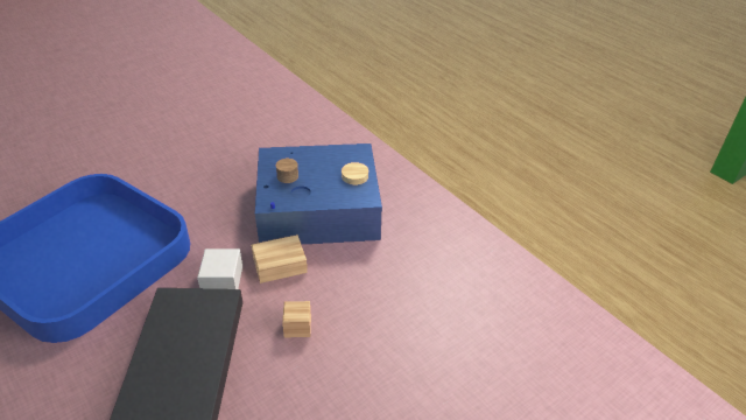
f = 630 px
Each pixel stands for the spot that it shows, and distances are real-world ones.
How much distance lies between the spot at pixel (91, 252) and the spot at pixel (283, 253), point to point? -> 9.5in
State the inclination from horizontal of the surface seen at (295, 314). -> 1°
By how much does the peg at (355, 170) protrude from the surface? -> 0.4in
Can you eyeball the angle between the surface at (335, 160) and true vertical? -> 90°
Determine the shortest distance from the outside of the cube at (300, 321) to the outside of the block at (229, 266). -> 2.6in
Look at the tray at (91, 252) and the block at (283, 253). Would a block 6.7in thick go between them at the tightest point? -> no
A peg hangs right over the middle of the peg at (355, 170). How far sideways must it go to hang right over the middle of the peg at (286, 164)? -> 3.4in
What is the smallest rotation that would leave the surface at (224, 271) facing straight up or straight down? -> 2°
